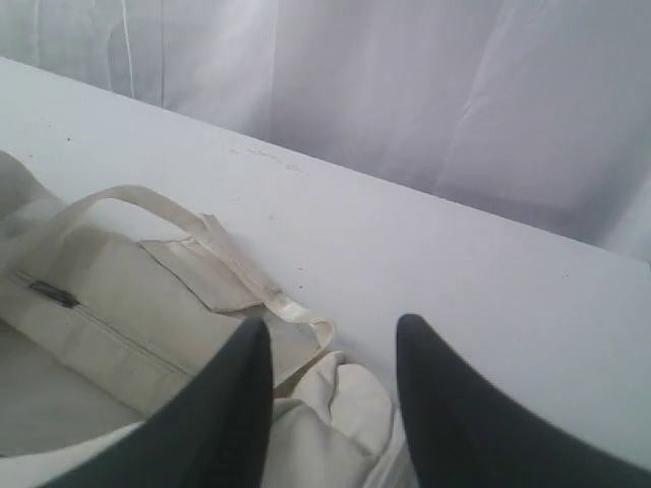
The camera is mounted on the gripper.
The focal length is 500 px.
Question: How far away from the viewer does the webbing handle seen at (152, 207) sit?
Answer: It's 46.8 centimetres away.

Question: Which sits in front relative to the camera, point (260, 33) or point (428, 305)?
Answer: Should be point (428, 305).

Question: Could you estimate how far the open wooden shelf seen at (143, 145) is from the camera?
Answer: There isn't an open wooden shelf in this view.

